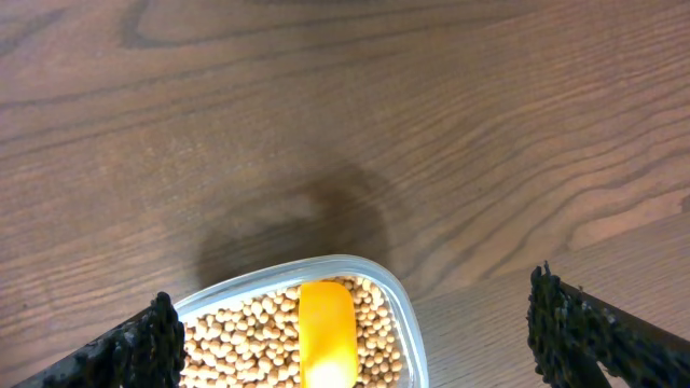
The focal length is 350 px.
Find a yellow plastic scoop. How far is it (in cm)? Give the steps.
Position in the image: (326, 334)
Edge pixels: (299, 334), (356, 333)
Size in pixels = sqrt((356 - 299)**2 + (334 - 333)**2) = 57 px
Real size ~ 3.2 cm
Distance = focal length * real size / size in pixels = 350 * 3.2 / 57 = 19.6 cm
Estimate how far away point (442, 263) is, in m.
0.285
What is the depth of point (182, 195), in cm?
26.3
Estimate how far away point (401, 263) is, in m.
0.281
